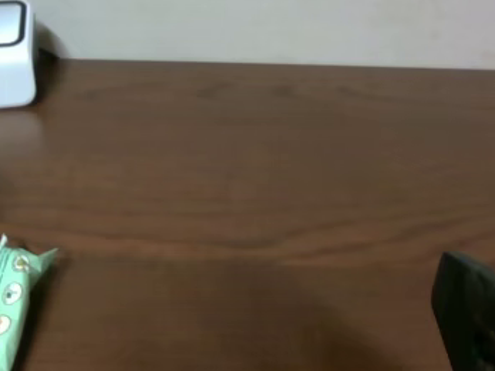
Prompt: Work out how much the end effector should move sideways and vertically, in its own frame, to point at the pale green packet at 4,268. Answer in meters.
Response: left: 0.108 m, down: 0.111 m

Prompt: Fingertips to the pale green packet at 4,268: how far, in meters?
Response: about 0.204 m

